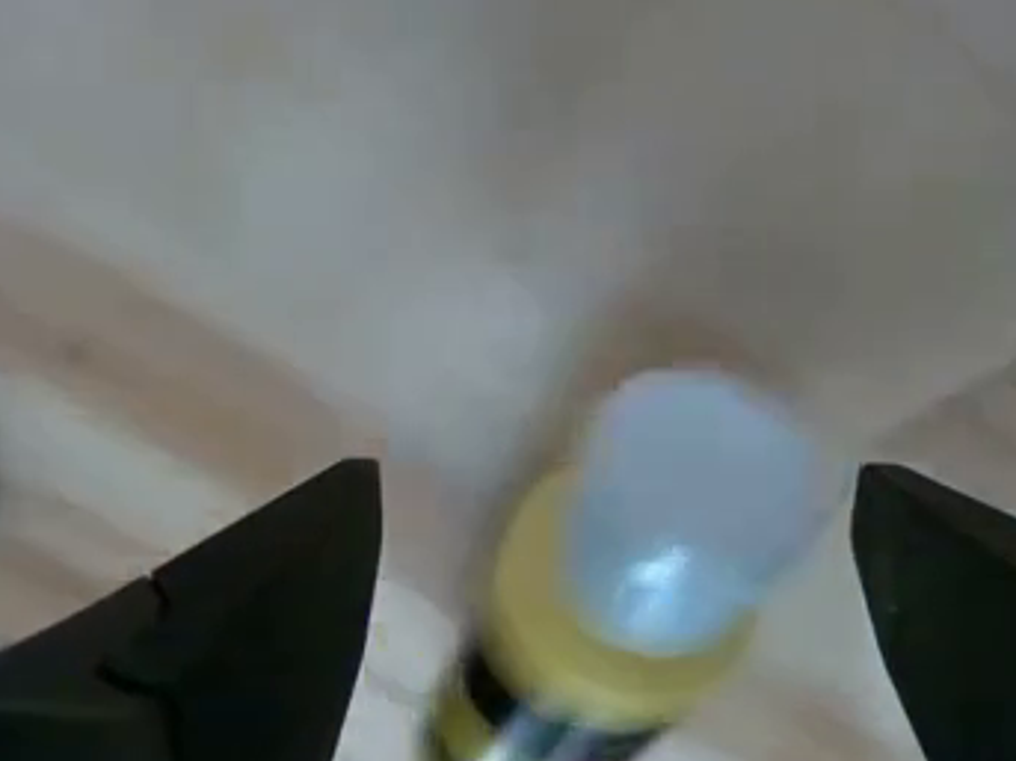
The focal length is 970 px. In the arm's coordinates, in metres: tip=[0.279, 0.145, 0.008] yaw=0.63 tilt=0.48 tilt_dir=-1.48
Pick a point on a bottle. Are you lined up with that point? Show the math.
Bottle: at (653, 540)
Where the gripper would land: (626, 500)
Offset right in the image ≈ 0.004 m
Offset up in the image ≈ 0.001 m
Image right, in the arm's axes = (cos(yaw), sin(yaw)) = (cos(0.63), sin(0.63)) = (0.808, 0.589)
Image up, in the arm's axes = (-sin(yaw), cos(yaw)) = (-0.589, 0.808)
Move = offset right × image right + offset up × image up = 0.004 × (0.808, 0.589) + 0.001 × (-0.589, 0.808) = (0.003, 0.003) m
Goal = tip + move = (0.279, 0.145) + (0.003, 0.003) = (0.282, 0.148) m
Length of the move = √(0.003² + 0.003²) = 0.004 m
Lined up (within 0.02 m)? 0.004 < 0.02, so yes
